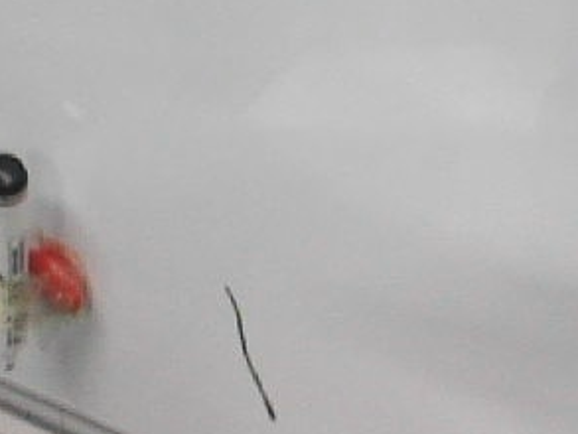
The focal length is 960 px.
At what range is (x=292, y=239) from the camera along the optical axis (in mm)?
275

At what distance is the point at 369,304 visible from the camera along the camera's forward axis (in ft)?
0.90

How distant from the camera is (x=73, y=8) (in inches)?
10.44

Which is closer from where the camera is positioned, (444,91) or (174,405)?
(444,91)

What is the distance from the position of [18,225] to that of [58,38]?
78mm

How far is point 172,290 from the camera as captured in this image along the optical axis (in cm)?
33.1

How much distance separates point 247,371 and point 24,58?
12.9cm

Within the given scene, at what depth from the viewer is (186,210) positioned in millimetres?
296

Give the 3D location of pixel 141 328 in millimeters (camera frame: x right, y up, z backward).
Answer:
(-56, -42, -362)

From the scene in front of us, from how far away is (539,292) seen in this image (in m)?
0.23

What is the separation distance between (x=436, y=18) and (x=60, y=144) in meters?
0.15

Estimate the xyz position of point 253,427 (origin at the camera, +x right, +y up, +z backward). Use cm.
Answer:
(-1.3, -8.0, -36.2)

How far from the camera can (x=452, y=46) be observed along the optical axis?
0.20 meters

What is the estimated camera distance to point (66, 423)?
1.523ft

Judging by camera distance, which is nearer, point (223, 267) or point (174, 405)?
point (223, 267)

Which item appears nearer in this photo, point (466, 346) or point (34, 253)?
point (466, 346)

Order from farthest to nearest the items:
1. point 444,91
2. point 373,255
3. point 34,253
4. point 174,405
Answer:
point 174,405
point 34,253
point 373,255
point 444,91

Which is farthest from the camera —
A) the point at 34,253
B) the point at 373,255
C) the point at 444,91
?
the point at 34,253

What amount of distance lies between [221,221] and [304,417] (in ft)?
0.29

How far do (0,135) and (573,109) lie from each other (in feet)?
0.66

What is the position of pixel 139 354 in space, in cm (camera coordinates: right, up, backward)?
(-5.9, -5.4, -37.6)

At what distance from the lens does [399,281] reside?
0.26 m
